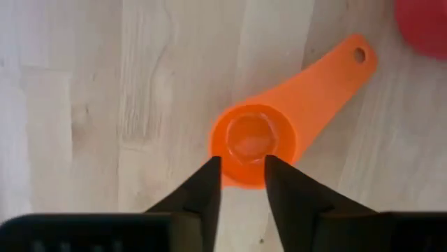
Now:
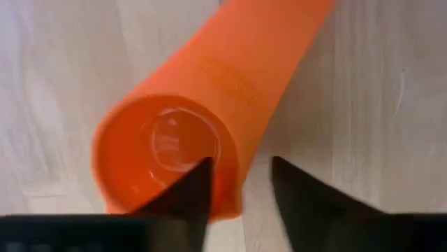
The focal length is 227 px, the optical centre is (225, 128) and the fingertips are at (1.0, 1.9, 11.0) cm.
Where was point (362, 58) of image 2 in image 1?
[377, 115]
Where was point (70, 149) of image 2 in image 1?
[169, 122]
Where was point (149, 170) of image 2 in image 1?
[228, 148]
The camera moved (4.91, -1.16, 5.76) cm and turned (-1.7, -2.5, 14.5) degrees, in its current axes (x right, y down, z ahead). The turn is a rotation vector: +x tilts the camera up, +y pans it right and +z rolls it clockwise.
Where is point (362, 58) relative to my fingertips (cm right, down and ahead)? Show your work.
Same point in image 1: (377, 115)
Lens distortion: small
Without the rotation = (377, 115) rotated by (1.7, 2.5, -14.5) degrees = (383, 68)
Shift in x = 383 - 362 = 21 px
Pixels from centre = 383 - 225 = 158 px
Depth = (focal length * move right - pixels from centre * move ahead) / shift = (227 * 4.91 - 158 * 5.76) / 21 = (1114.57 - 910.08) / 21 = 204.49 / 21 = 9.7 cm
Right of the camera = (x - centre x) * depth / focal length = (362 - 225) * 9.7 / 227 = 5.9 cm
Down from the camera = (y - centre y) * depth / focal length = (58 - 128) * 9.7 / 227 = -3.0 cm
Offset = (right, down, depth) - fingertips = (5.9, -3.0, 9.7) - (1.0, 1.9, 11.0) = (4.9, -4.9, -1.3) cm
If I closed now, would that point be between the fingertips? no
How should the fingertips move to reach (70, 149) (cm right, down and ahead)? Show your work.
Same point in image 1: (169, 122)
Lens distortion: small
Without the rotation = (169, 122) rotated by (1.7, 2.5, -14.5) degrees = (179, 128)
Shift in x = 179 - 70 = 109 px
Pixels from centre = 179 - 225 = -46 px
Depth = (focal length * move right - pixels from centre * move ahead) / shift = (227 * 4.91 - (-46) * 5.76) / 109 = (1114.57 - (-264.96)) / 109 = 1379.53 / 109 = 12.7 cm
Right of the camera = (x - centre x) * depth / focal length = (70 - 225) * 12.7 / 227 = -8.7 cm
Down from the camera = (y - centre y) * depth / focal length = (149 - 128) * 12.7 / 227 = 1.2 cm
Offset = (right, down, depth) - fingertips = (-8.7, 1.2, 12.7) - (1.0, 1.9, 11.0) = (-9.7, -0.7, 1.7) cm
If I closed now, would that point be between the fingertips? no
